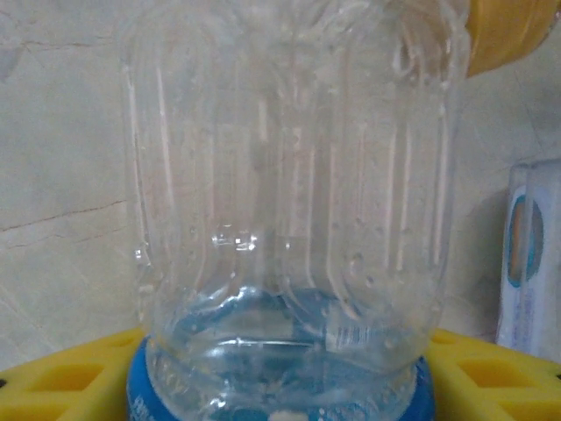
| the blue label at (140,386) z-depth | 6.6 centimeters |
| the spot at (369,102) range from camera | 9.9 centimeters |
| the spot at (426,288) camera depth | 10.8 centimeters |
